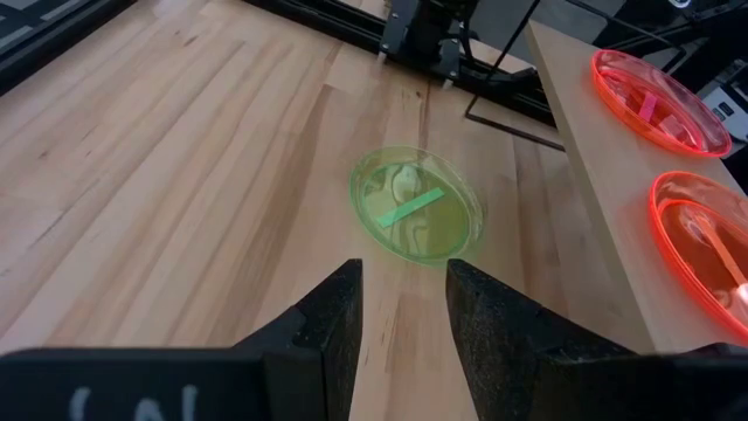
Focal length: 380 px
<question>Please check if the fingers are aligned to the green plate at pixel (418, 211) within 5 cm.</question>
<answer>No.</answer>
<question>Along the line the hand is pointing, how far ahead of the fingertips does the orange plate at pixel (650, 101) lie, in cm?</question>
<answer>31.2 cm.</answer>
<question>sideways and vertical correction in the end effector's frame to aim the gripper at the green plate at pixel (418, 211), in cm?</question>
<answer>Right by 3.5 cm; down by 8.3 cm.</answer>
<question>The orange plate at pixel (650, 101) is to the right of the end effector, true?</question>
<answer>Yes.</answer>
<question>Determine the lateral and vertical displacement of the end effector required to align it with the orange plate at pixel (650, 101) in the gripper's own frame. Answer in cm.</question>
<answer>Right by 27.5 cm; up by 3.3 cm.</answer>
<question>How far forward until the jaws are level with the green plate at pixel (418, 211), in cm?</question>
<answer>29.4 cm.</answer>
